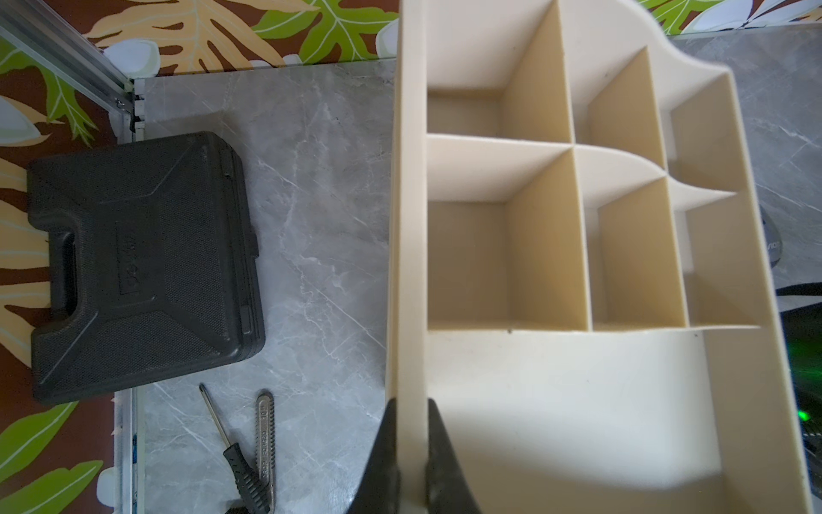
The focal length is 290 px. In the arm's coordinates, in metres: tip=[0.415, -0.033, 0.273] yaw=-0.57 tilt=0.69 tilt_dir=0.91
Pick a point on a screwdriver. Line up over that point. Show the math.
Screwdriver: at (249, 486)
Going straight down, the gripper lands at: (394, 348)
Error right in the picture ~ -0.146 m
Error up in the picture ~ -0.124 m
Picture right, in the arm's axes = (cos(yaw), sin(yaw)) = (cos(-0.57), sin(-0.57)) = (0.842, -0.540)
Picture up, in the arm's axes = (-sin(yaw), cos(yaw)) = (0.540, 0.842)
Move = error right * picture right + error up * picture up = -0.146 * (0.842, -0.540) + (-0.124) * (0.540, 0.842) = (-0.190, -0.026) m
Target = tip + move = (0.415, -0.033) + (-0.190, -0.026) = (0.225, -0.059) m
Distance to move = sqrt((-0.190)**2 + (-0.026)**2) = 0.192 m
Lined up before moving (within 0.02 m)? 0.192 >= 0.02, so no
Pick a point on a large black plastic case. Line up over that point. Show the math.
Large black plastic case: at (141, 209)
Going straight down, the gripper lands at: (394, 348)
Error right in the picture ~ -0.255 m
Error up in the picture ~ 0.133 m
Picture right, in the arm's axes = (cos(yaw), sin(yaw)) = (cos(-0.57), sin(-0.57)) = (0.842, -0.540)
Picture up, in the arm's axes = (-sin(yaw), cos(yaw)) = (0.540, 0.842)
Move = error right * picture right + error up * picture up = -0.255 * (0.842, -0.540) + 0.133 * (0.540, 0.842) = (-0.143, 0.250) m
Target = tip + move = (0.415, -0.033) + (-0.143, 0.250) = (0.272, 0.217) m
Distance to move = sqrt((-0.143)**2 + 0.250**2) = 0.288 m
Lined up before moving (within 0.02 m)? 0.288 >= 0.02, so no
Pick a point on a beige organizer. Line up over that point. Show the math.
Beige organizer: at (572, 423)
Going straight down, the gripper lands at: (394, 348)
Error right in the picture ~ 0.084 m
Error up in the picture ~ -0.018 m
Picture right, in the arm's axes = (cos(yaw), sin(yaw)) = (cos(-0.57), sin(-0.57)) = (0.842, -0.540)
Picture up, in the arm's axes = (-sin(yaw), cos(yaw)) = (0.540, 0.842)
Move = error right * picture right + error up * picture up = 0.084 * (0.842, -0.540) + (-0.018) * (0.540, 0.842) = (0.061, -0.061) m
Target = tip + move = (0.415, -0.033) + (0.061, -0.061) = (0.476, -0.094) m
Distance to move = sqrt(0.061**2 + (-0.061)**2) = 0.086 m
Lined up before moving (within 0.02 m)? 0.086 >= 0.02, so no
